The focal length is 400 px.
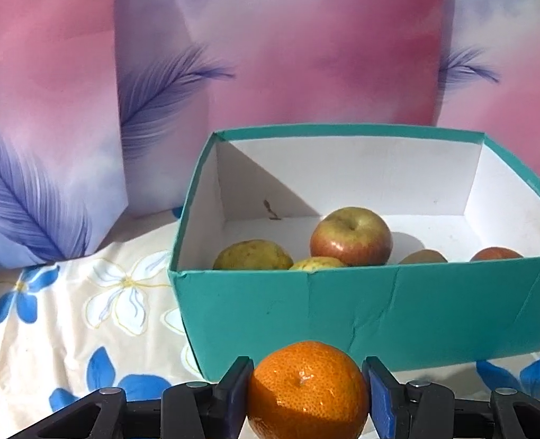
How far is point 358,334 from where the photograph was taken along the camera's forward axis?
233 millimetres

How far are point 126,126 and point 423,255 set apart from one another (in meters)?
0.319

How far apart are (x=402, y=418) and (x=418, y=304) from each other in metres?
0.142

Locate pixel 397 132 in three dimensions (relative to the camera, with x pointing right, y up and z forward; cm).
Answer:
(12.4, 8.9, 37.1)

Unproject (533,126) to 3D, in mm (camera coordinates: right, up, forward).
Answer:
(357, 141, 448)

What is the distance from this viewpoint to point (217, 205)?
1.261ft

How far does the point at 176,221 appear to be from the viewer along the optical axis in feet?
1.433

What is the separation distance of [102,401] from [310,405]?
0.058 metres

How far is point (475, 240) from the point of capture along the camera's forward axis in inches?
15.14

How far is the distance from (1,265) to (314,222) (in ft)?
1.164

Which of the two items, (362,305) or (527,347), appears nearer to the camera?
(362,305)

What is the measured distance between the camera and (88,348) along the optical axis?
0.970ft

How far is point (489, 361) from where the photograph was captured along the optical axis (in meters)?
0.260

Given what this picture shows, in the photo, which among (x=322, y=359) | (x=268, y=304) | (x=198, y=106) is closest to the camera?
(x=322, y=359)

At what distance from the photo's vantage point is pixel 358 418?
10.6cm

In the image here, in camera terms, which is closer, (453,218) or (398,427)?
(398,427)

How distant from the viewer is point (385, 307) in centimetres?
21.9

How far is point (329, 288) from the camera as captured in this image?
0.208 meters

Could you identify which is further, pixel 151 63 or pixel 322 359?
pixel 151 63

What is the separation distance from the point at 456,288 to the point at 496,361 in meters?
0.110

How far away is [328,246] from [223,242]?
0.126 m

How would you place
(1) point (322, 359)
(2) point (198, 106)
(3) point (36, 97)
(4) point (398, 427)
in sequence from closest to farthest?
1. (4) point (398, 427)
2. (1) point (322, 359)
3. (3) point (36, 97)
4. (2) point (198, 106)

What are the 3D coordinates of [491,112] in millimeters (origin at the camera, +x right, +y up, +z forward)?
(298, 157, 472)
